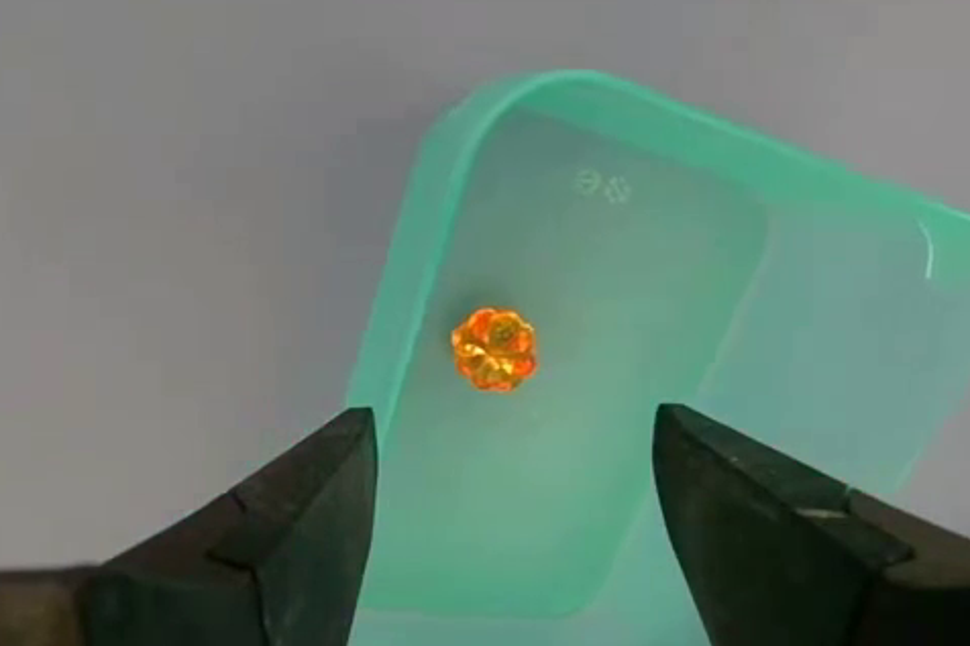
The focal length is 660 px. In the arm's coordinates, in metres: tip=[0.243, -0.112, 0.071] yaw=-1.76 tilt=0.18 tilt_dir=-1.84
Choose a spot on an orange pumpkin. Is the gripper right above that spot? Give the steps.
Orange pumpkin: pixel (494, 349)
Spot straight below the gripper: (439, 303)
Offset right in the picture ~ 0.013 m
Offset up in the picture ~ -0.010 m
Picture right, in the arm's axes = (cos(yaw), sin(yaw)) = (cos(-1.76), sin(-1.76)) = (-0.188, -0.982)
Picture up, in the arm's axes = (-sin(yaw), cos(yaw)) = (0.982, -0.188)
Move = offset right * picture right + offset up * picture up = 0.013 * (-0.188, -0.982) + (-0.010) * (0.982, -0.188) = (-0.012, -0.011) m
New position = tip + move = (0.243, -0.112) + (-0.012, -0.011) = (0.231, -0.123) m
Length of the move = sqrt((-0.012)**2 + (-0.011)**2) = 0.016 m
Lined up (within 0.02 m)? 0.016 < 0.02, so yes
